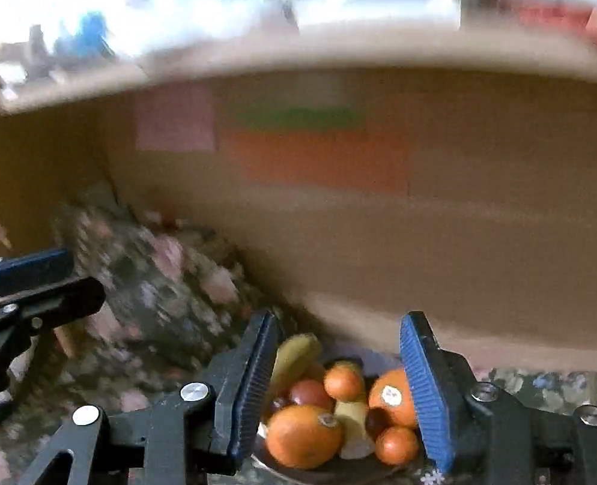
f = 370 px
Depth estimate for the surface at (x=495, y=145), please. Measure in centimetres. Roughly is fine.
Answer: Maybe 30 centimetres.
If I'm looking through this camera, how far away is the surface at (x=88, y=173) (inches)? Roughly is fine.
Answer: 20 inches from the camera.
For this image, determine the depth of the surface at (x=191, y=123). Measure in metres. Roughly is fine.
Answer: 0.44 metres, roughly.
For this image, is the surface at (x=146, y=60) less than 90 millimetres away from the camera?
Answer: No
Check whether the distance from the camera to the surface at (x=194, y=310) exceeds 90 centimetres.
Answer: No
